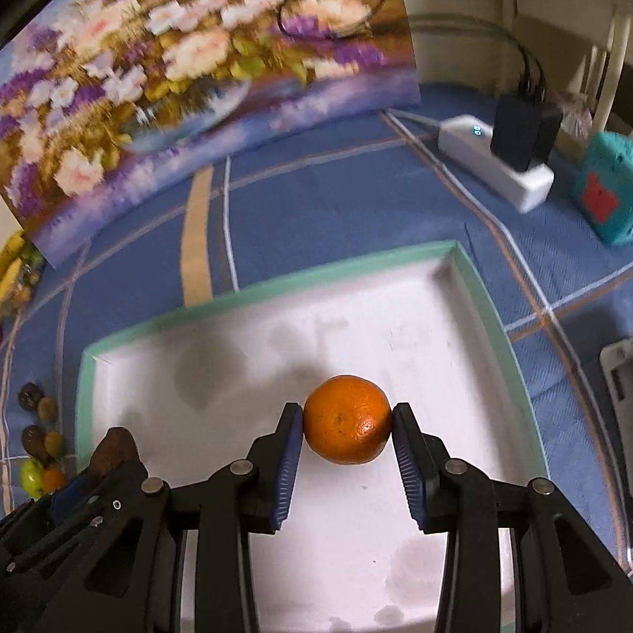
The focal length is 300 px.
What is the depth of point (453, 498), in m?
0.068
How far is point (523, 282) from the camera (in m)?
0.176
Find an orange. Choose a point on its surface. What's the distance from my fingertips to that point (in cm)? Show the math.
Where the fingertips would meet: at (346, 416), depth ≈ 12.9 cm
Orange: at (346, 418), depth ≈ 10.7 cm
Ahead = object depth - fingertip depth = 10.7 - 12.9 = -2.2 cm
Right of the fingertips ≈ 0.0 cm
Down from the fingertips ≈ -0.5 cm
Distance = √(ahead² + right² + down²) = √((-2.2)² + 0.0² + (-0.5)²) = 2.3 cm
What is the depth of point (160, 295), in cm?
21.2
